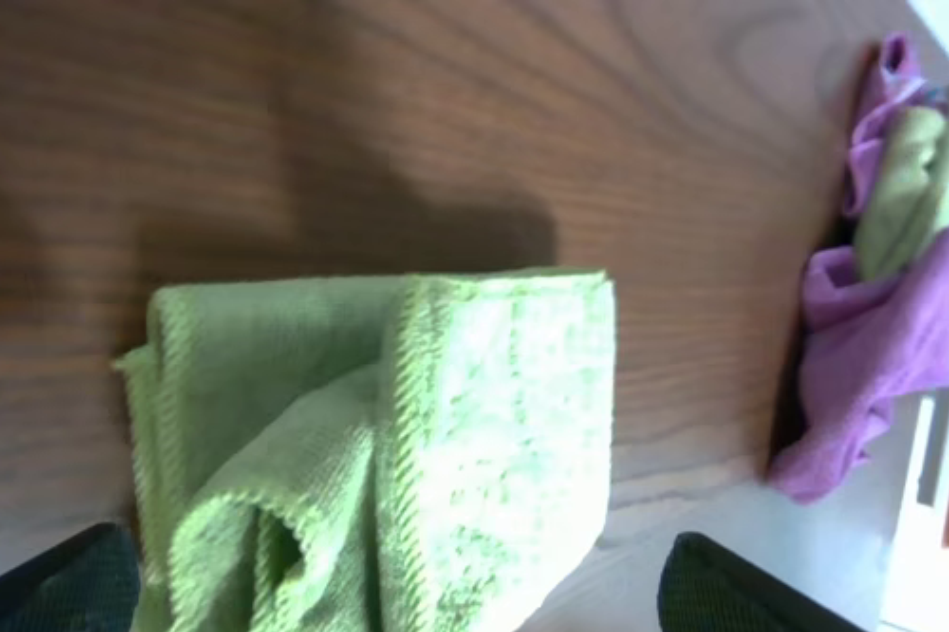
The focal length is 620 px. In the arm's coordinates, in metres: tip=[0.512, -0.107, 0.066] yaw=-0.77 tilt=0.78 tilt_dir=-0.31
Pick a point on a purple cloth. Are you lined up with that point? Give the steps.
Purple cloth: pixel (885, 323)
Going straight down, the gripper lands at: (325, 525)
Error right in the image ≈ 0.421 m
Error up in the image ≈ 0.008 m
Image right, in the arm's axes = (cos(yaw), sin(yaw)) = (cos(-0.77), sin(-0.77)) = (0.718, -0.696)
Image up, in the arm's axes = (-sin(yaw), cos(yaw)) = (0.696, 0.718)
Move = error right × image right + error up × image up = 0.421 × (0.718, -0.696) + 0.008 × (0.696, 0.718) = (0.308, -0.287) m
Target = tip + move = (0.512, -0.107) + (0.308, -0.287) = (0.820, -0.394) m
Length of the move = √(0.308² + (-0.287)²) = 0.421 m
Lined up (within 0.02 m)? 0.421 ≥ 0.02, so no
